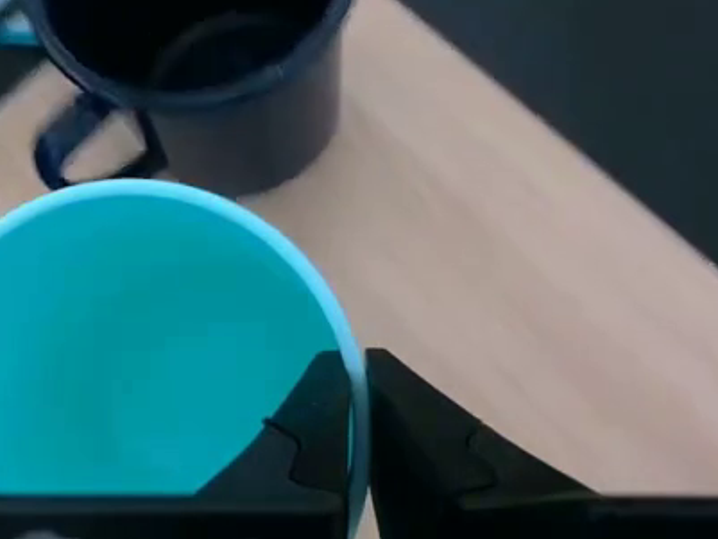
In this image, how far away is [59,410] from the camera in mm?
131

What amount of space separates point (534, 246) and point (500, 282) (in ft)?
0.067

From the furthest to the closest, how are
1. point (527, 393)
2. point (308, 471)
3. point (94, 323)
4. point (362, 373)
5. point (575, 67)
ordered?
point (575, 67), point (527, 393), point (94, 323), point (362, 373), point (308, 471)

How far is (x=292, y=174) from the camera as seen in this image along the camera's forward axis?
23.7cm

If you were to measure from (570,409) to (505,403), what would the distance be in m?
0.024

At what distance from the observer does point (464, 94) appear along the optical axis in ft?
0.836

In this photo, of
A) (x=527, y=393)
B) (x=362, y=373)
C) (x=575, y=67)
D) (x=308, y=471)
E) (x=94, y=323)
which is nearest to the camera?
(x=308, y=471)

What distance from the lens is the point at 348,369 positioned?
0.310 ft

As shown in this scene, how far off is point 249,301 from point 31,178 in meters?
0.158

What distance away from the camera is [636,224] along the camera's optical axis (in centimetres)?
24.5

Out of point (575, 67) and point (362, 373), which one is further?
point (575, 67)

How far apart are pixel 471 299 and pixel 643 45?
0.964 feet

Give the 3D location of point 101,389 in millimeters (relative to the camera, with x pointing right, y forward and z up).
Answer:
(-66, 141, -31)

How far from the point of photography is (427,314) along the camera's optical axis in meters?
0.233

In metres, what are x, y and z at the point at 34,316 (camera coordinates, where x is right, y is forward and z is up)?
(-0.071, 0.119, -0.010)

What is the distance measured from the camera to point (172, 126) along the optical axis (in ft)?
0.573

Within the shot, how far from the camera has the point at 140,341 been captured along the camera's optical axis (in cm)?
14.4

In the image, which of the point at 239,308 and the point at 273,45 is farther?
the point at 273,45

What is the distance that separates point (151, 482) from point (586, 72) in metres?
0.394

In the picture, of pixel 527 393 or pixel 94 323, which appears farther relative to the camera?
pixel 527 393

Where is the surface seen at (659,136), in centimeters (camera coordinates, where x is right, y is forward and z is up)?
(19.8, 40.9, 8.8)

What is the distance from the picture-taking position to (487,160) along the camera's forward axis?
0.815ft

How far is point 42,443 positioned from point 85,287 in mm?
37
